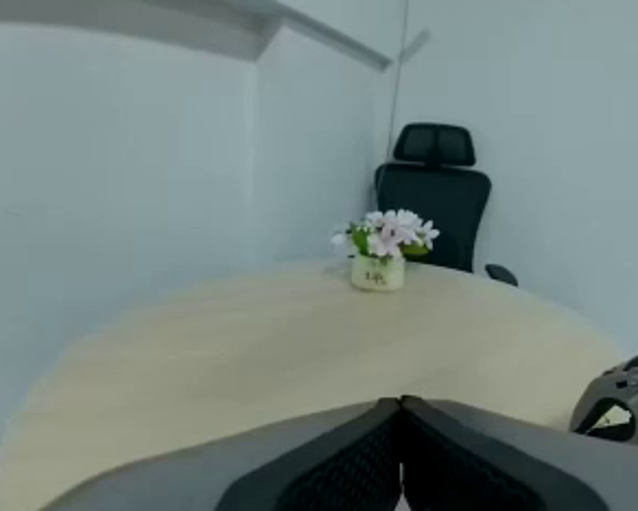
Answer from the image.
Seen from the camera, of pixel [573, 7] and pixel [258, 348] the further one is pixel [573, 7].
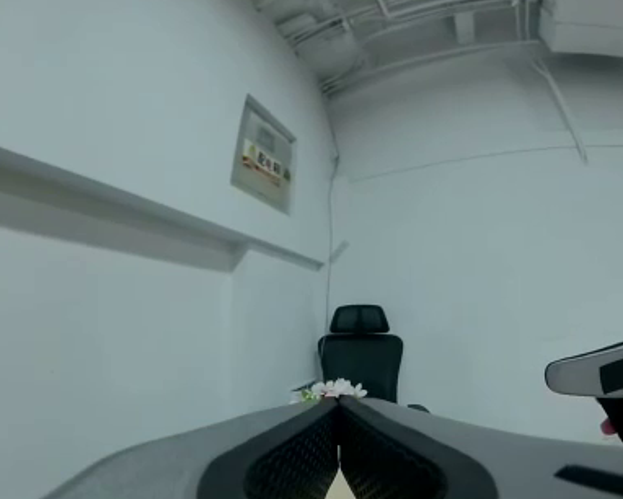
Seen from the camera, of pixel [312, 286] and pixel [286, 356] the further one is pixel [312, 286].
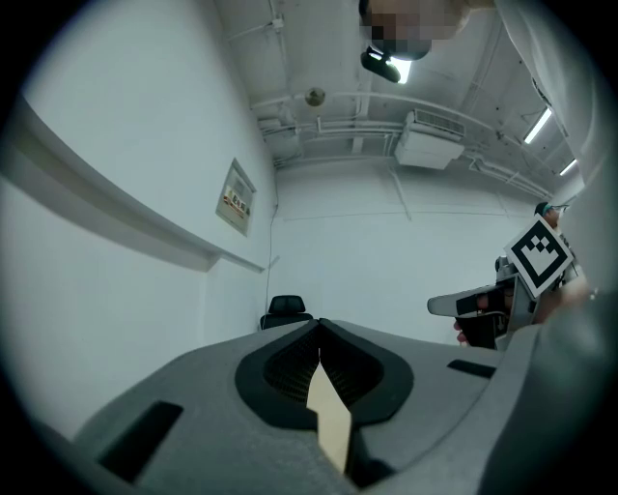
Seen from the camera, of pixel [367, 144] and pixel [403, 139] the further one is pixel [367, 144].
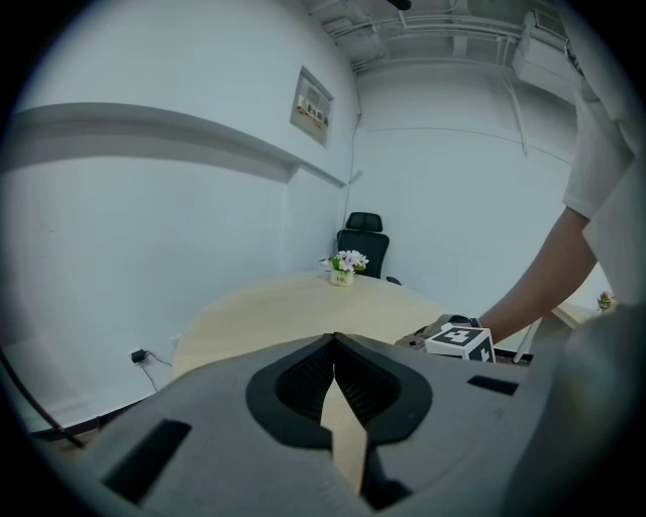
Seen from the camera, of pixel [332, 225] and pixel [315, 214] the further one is pixel [332, 225].
